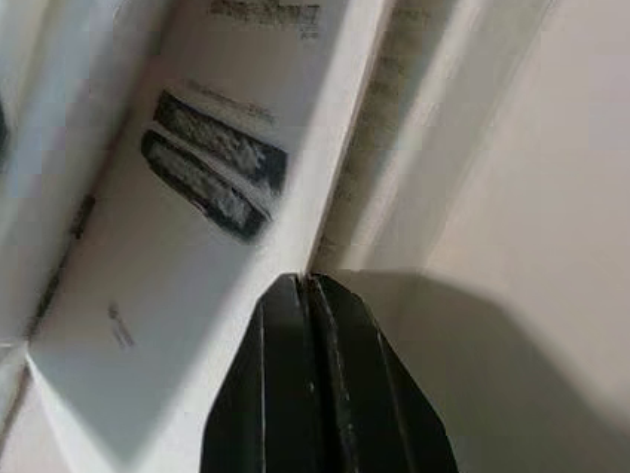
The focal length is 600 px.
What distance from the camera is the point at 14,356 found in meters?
0.220

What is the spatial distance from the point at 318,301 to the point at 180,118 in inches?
2.95

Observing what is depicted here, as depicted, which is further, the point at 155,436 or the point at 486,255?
the point at 155,436

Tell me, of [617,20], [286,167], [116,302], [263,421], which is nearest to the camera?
[263,421]

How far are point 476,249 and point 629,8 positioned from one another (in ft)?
0.130

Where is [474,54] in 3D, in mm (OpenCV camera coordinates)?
(24, -27, 94)

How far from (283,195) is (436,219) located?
1.08 inches

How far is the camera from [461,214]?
100 mm

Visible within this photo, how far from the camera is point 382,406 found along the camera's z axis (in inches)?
2.83

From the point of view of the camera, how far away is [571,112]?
92mm

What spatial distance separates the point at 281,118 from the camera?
0.114 meters

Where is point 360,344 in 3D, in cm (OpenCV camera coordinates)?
(0.6, 1.4, 7.9)

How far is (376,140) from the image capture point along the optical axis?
0.103 meters

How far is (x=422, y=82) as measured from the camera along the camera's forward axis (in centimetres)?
9.8

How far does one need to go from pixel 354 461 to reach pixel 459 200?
0.156 ft

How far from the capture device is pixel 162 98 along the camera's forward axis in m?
0.152

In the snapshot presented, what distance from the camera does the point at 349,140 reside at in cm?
10.4

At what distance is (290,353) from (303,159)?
42mm

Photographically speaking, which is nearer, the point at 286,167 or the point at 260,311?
the point at 260,311

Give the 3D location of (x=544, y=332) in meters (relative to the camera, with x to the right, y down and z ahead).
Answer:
(0.032, 0.014, 0.092)

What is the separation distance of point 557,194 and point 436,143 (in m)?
0.019

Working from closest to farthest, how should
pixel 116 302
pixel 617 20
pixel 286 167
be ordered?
pixel 617 20
pixel 286 167
pixel 116 302
